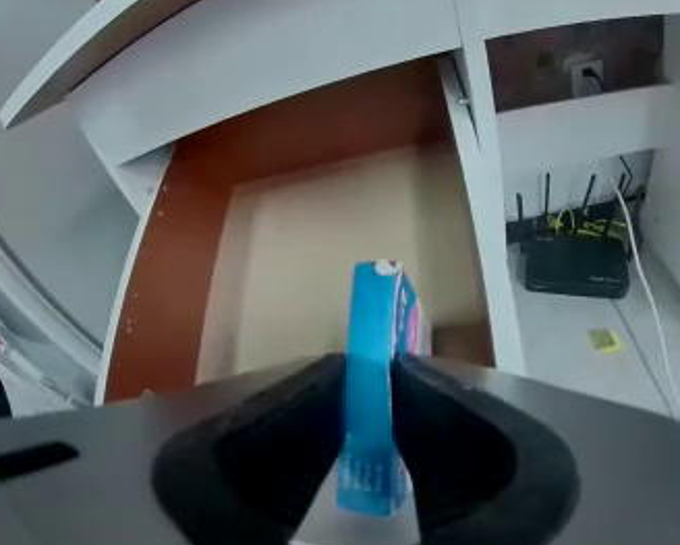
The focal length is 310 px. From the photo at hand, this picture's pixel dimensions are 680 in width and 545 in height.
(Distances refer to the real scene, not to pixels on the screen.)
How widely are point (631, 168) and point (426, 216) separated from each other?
69.3 centimetres

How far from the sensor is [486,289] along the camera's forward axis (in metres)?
0.14

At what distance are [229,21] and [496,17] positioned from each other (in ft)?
0.49

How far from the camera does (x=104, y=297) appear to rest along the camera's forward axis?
0.56 metres

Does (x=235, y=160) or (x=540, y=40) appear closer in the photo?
(x=235, y=160)

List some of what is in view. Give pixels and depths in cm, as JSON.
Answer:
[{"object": "thin blue packet", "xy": [376, 365], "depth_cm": 11.4}, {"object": "router", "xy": [581, 262], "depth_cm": 65.0}]

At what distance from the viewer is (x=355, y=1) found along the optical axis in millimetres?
123

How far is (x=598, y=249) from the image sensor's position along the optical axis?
645 millimetres

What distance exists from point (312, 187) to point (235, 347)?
18.2 centimetres

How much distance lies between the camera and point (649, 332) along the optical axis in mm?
500

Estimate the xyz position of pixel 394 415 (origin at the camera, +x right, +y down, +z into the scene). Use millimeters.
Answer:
(19, 53, 112)

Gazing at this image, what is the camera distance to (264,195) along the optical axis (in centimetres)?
35.3

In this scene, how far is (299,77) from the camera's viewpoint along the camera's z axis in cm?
16.2

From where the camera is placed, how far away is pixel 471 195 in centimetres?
15.9

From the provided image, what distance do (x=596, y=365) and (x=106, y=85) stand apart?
847 millimetres

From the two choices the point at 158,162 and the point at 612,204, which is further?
the point at 612,204

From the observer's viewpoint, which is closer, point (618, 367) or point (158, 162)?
point (158, 162)

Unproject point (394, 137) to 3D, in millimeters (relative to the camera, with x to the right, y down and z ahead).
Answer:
(55, -135, 292)
